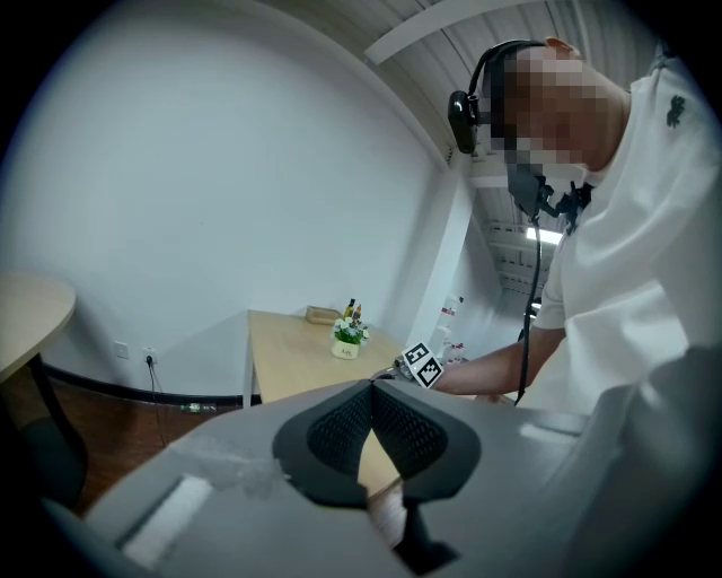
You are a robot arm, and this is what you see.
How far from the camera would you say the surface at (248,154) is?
632 millimeters

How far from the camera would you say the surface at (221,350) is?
811 millimeters

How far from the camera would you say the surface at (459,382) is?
357 millimeters

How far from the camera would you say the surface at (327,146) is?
838 millimeters

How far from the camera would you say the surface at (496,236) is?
2719 millimeters

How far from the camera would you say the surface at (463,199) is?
1439 millimeters

